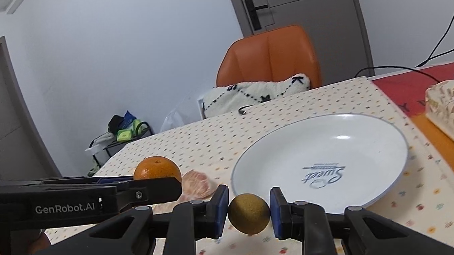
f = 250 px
Operator: The white plate near (335, 162) is the destination. Which way should the brownish-green fruit near (248, 213) be pushed: left or right? Return JSON.
Robot: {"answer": "right"}
Operator: Would you say the brownish-green fruit near (248, 213) is narrower than 0.011 m? Return JSON.
Robot: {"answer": false}
Operator: So to get the brownish-green fruit near (248, 213) to the white plate near (335, 162), are we moving it closer to the camera or farther from the camera? Return JSON.
Robot: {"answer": "farther"}
